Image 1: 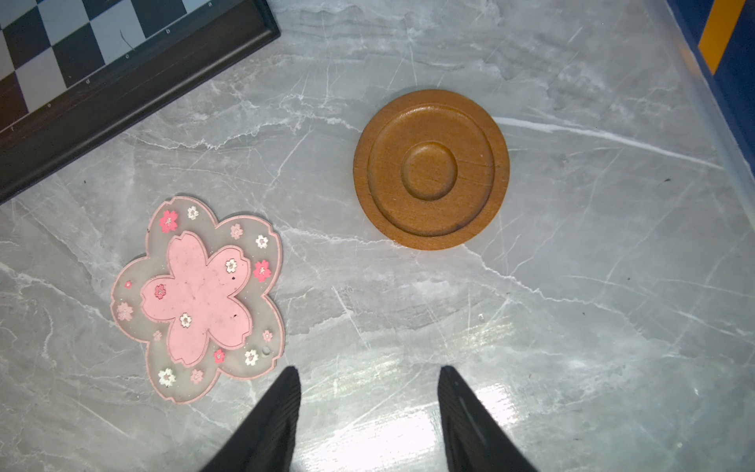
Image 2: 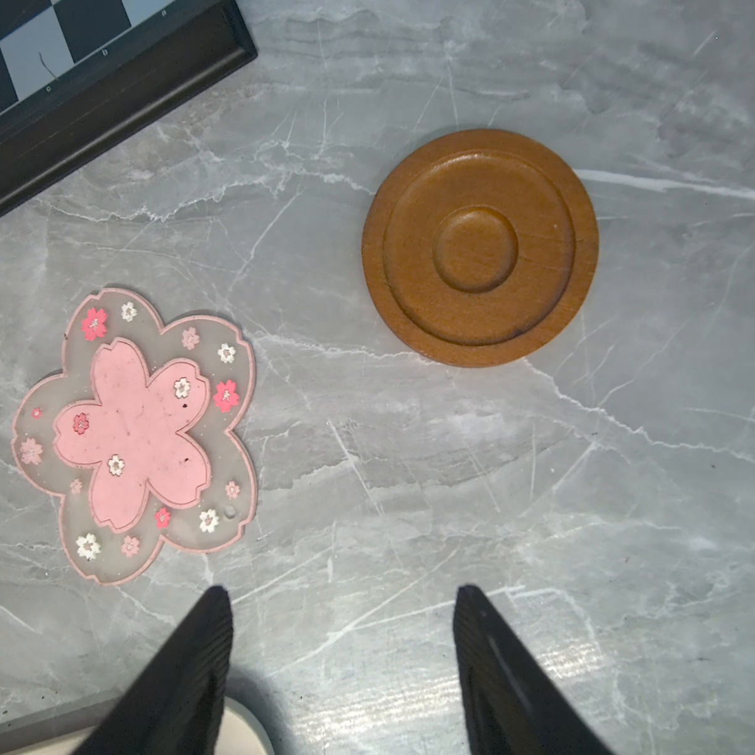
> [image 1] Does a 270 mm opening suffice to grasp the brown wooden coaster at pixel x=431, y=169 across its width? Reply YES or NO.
YES
